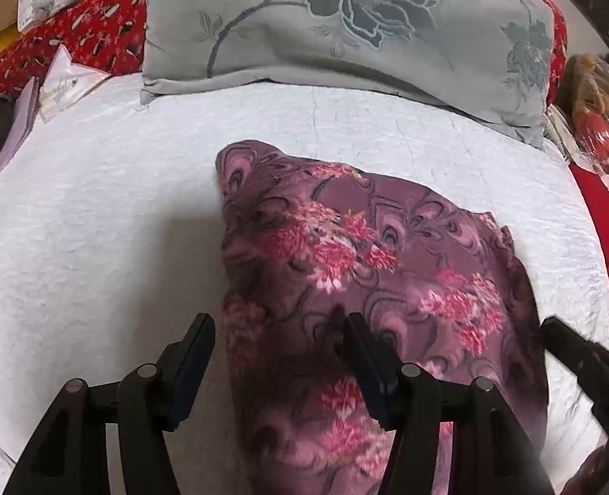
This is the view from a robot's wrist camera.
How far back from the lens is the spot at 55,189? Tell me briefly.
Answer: 7.9 inches.
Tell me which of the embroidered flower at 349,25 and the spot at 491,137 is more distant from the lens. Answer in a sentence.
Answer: The spot at 491,137 is more distant.
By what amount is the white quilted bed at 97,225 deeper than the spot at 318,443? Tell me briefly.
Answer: 3.1 inches more distance.
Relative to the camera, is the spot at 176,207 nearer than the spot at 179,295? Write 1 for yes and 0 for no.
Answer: 0
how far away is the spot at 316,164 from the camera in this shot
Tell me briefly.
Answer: Looks like 6.6 inches.
